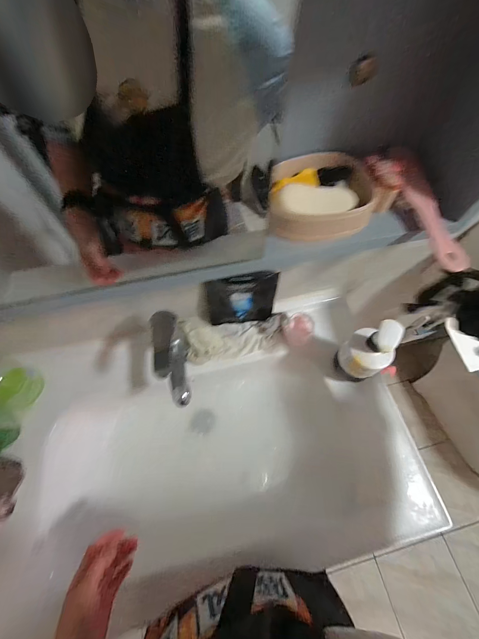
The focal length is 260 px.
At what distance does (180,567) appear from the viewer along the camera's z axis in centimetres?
48.4

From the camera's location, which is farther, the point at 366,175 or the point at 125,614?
the point at 125,614

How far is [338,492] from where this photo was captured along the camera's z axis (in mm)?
496

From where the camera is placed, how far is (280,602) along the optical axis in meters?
0.326

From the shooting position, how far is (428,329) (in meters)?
1.048

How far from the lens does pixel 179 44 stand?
0.369 meters

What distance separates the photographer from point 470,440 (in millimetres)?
1091

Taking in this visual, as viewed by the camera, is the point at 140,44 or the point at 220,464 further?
the point at 220,464

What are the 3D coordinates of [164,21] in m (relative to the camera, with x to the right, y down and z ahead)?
(-0.100, -0.394, 0.346)

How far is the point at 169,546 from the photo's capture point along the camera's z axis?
1.645 feet

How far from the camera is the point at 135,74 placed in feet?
1.259

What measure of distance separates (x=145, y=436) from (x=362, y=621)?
43.63 inches

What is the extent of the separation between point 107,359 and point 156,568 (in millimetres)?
399

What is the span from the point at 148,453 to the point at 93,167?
1.943 ft

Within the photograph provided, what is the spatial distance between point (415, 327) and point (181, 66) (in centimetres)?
109.6

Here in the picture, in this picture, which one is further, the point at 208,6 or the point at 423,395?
the point at 423,395

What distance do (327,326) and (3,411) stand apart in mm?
658

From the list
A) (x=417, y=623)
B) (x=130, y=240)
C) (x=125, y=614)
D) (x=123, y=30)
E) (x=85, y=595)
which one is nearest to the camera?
(x=85, y=595)

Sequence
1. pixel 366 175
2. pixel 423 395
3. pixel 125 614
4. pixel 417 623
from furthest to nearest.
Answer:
pixel 423 395, pixel 417 623, pixel 125 614, pixel 366 175

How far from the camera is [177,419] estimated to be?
60.2 centimetres

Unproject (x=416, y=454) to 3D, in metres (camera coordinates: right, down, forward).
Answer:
(0.326, 0.248, 0.480)

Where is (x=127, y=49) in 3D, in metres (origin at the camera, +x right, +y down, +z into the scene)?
(-0.155, -0.373, 0.362)
